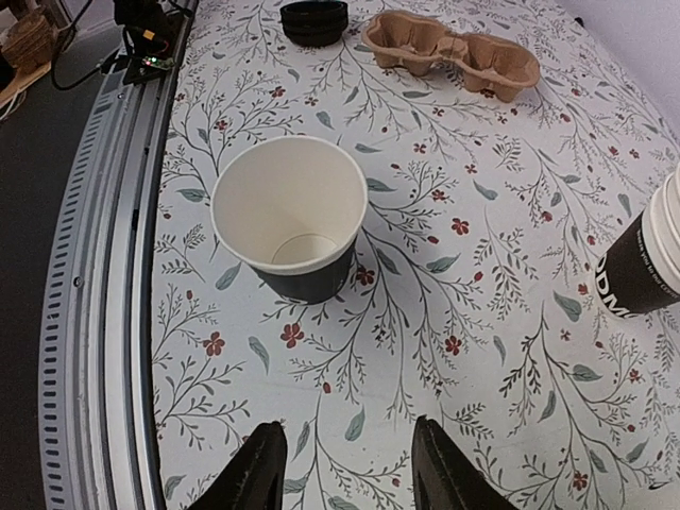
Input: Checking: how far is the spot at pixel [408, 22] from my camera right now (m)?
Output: 0.388
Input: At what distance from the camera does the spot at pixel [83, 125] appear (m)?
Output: 0.390
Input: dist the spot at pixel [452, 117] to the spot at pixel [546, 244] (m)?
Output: 0.170
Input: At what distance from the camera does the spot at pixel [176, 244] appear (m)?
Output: 0.305
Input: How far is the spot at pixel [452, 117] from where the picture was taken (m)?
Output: 0.364
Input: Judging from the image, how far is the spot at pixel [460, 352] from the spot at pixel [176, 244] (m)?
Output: 0.257
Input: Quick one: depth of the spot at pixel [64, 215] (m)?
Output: 0.325
